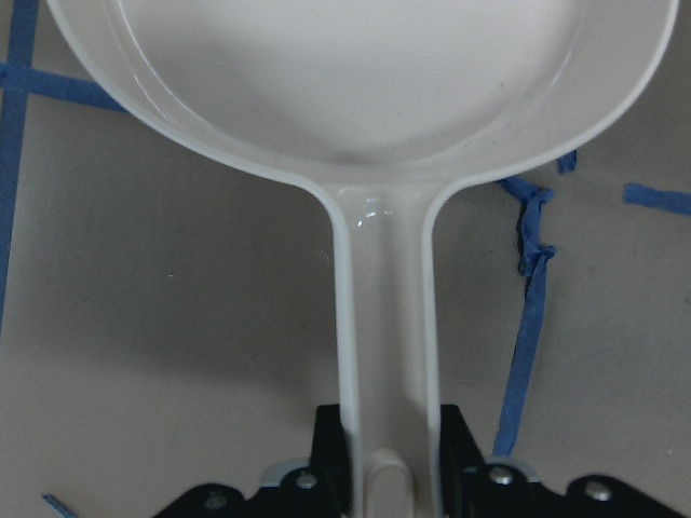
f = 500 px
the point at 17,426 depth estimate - 22.1 centimeters
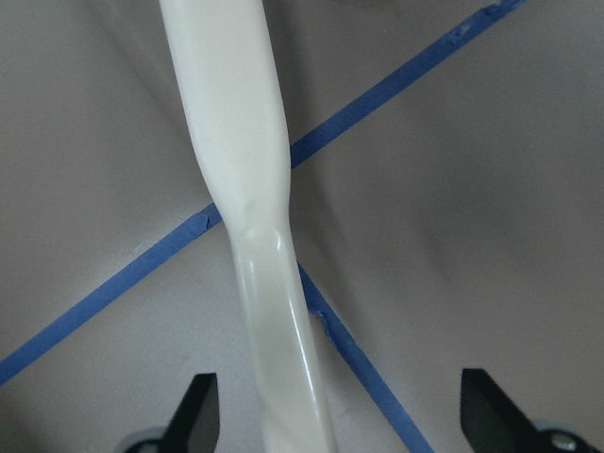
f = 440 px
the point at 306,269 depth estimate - 22.2 centimeters
